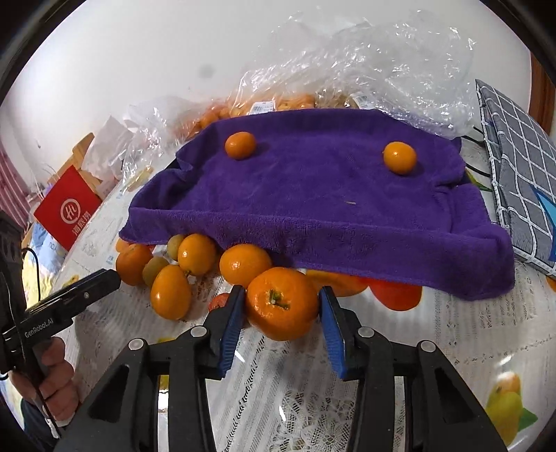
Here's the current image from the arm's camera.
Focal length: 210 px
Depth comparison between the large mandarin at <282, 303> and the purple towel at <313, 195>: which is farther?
The purple towel sits farther back.
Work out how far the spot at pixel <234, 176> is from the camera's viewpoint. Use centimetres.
I'd say 23.5 centimetres.
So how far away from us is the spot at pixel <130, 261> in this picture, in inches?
Roughly 6.1 inches.
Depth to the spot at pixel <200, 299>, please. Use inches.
Roughly 5.9 inches from the viewpoint.
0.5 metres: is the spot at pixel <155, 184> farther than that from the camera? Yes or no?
No
